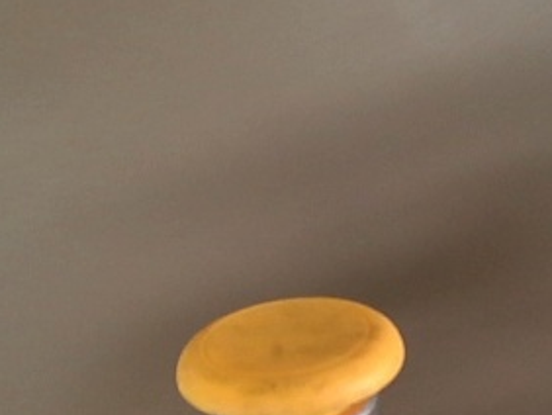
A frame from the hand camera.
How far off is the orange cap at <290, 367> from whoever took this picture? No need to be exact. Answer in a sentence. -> The orange cap at <290, 367> has a depth from the camera of 13 cm.
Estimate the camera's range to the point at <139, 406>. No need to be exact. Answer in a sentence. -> From the viewpoint of this photo, the point at <139, 406> is 50 cm away.
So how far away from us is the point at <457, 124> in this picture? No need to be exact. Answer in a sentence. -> The picture puts the point at <457, 124> at a depth of 41 cm.
